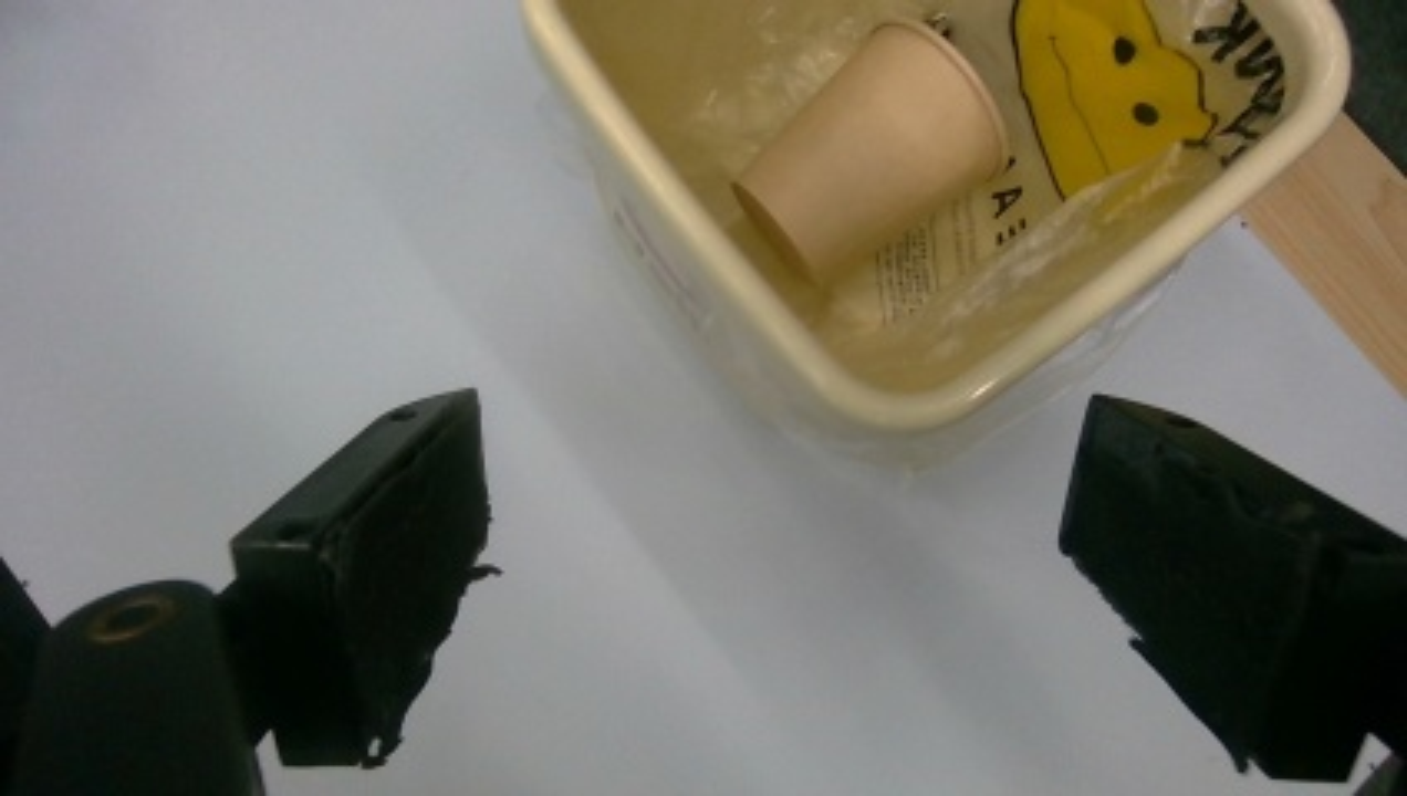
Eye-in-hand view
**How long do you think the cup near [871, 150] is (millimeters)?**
I make the cup near [871, 150] about 83 mm.

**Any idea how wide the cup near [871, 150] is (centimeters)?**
Close to 5.7 cm.

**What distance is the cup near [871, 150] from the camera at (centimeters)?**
Maybe 24.9 cm.

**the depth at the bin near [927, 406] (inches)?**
That's 6.2 in.

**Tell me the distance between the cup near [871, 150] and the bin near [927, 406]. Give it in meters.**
Straight line: 0.126 m.

